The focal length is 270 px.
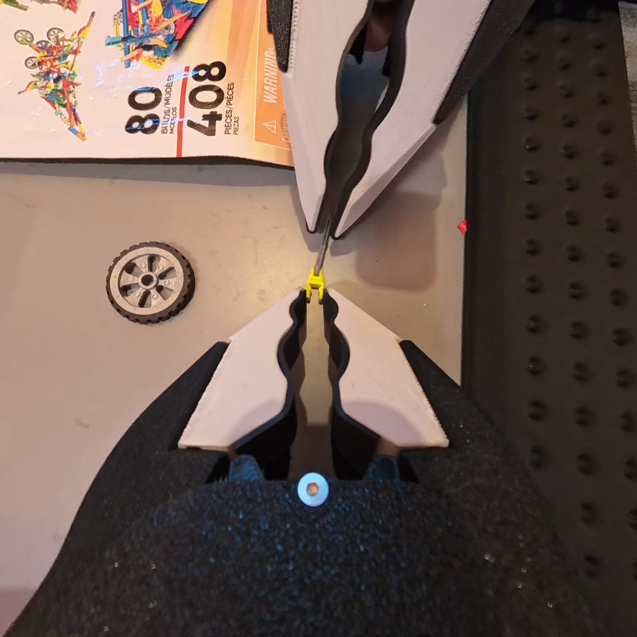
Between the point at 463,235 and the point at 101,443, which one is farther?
the point at 463,235

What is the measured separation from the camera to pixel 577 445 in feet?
0.426

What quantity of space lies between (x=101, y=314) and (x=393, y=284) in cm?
16.6

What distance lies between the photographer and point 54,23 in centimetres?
16.8

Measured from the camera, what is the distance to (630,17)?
19.6cm

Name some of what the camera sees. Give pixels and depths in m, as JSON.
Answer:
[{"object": "thin grey rod", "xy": [322, 248], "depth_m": 0.159}, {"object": "printed construction-set booklet", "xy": [103, 113], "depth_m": 0.154}, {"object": "black studded mat", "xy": [568, 241], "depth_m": 0.149}, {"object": "yellow connector", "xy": [315, 284], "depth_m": 0.153}, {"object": "grey wheel", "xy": [150, 282], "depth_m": 0.152}, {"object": "desk", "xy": [241, 213], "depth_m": 0.162}]

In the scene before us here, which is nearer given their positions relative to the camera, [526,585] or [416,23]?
[526,585]

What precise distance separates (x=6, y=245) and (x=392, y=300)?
222mm

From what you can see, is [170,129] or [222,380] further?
[170,129]

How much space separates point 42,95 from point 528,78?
0.294m

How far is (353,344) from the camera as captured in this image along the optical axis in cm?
9.4

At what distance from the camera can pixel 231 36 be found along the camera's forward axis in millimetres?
163

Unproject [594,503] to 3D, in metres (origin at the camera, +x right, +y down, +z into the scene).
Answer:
(0.129, 0.087, 0.125)

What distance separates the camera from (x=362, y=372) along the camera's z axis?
82 mm

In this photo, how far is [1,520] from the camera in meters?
0.128

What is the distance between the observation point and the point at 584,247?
14.8cm

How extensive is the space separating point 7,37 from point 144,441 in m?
0.269

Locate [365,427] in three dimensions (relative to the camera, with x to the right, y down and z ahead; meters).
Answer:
(0.012, 0.027, 0.067)
